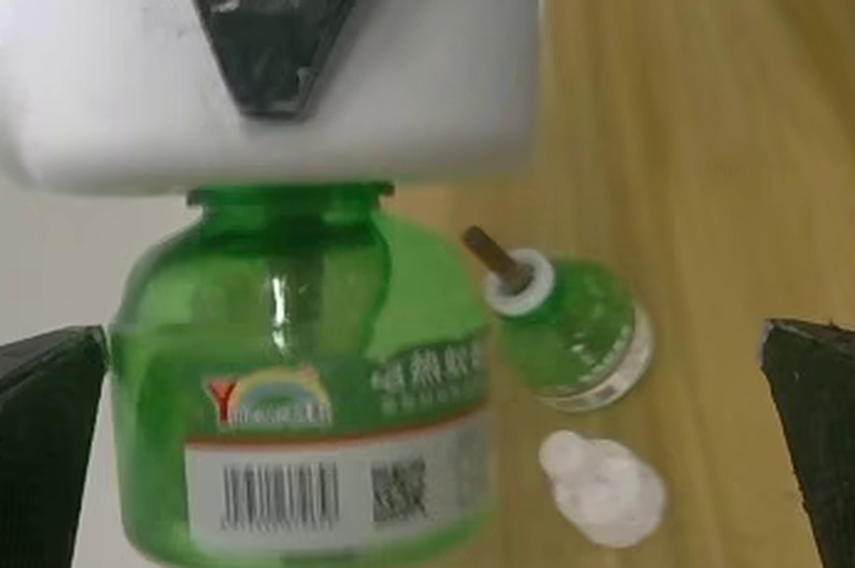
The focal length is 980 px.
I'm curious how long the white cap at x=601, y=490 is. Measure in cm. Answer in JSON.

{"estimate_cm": 4.0}

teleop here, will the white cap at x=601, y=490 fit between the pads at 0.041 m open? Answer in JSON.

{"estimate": true}

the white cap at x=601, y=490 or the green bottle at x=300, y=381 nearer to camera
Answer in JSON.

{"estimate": "green bottle"}

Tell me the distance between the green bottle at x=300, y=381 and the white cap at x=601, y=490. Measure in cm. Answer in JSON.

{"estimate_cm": 20.8}

